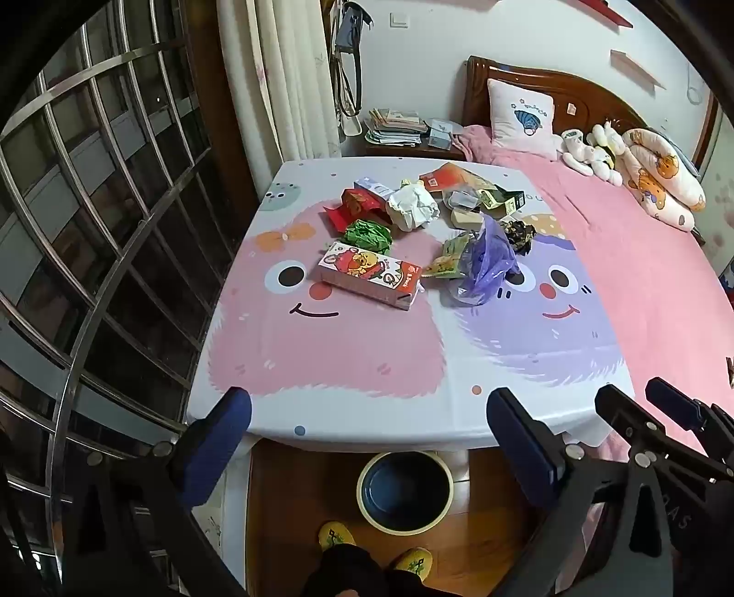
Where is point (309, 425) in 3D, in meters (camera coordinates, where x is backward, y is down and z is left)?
(-0.296, 0.131, 0.064)

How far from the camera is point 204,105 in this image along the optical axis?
533 mm

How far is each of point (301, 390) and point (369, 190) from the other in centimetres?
37.5

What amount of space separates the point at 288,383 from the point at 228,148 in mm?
733

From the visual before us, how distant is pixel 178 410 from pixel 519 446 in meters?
0.758

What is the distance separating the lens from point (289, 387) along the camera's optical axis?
1.062 feet

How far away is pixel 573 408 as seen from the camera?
0.283 meters

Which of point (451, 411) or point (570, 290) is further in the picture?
point (570, 290)

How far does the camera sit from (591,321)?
0.358 metres

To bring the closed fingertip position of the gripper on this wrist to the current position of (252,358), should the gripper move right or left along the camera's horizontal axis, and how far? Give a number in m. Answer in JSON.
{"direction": "left", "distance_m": 0.149}

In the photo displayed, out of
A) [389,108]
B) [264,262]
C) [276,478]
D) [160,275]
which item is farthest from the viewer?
[389,108]

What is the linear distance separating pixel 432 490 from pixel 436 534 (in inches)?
8.39

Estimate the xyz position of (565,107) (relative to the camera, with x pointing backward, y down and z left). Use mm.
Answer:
(-942, -1106, -1092)

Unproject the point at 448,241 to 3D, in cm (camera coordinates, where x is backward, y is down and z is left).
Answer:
(-42.3, -10.7, -13.1)

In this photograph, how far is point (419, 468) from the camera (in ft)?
2.399

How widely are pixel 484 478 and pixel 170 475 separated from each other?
100.0 cm

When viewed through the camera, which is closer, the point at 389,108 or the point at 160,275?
the point at 160,275

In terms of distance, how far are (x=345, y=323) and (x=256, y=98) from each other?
0.628 metres

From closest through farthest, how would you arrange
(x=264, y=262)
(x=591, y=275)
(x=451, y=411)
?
(x=451, y=411) → (x=264, y=262) → (x=591, y=275)

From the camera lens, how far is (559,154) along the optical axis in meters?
1.048

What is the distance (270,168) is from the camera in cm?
71.6

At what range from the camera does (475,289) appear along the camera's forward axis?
14.05 inches

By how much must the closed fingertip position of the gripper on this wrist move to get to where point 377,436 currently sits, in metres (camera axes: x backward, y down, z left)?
(-0.160, 0.106, -0.013)

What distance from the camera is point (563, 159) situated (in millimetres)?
1028

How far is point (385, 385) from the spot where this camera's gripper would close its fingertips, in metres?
0.201

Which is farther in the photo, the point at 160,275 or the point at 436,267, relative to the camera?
the point at 160,275

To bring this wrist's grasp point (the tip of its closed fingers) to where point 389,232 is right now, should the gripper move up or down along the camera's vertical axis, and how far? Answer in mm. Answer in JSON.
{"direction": "up", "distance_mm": 155}
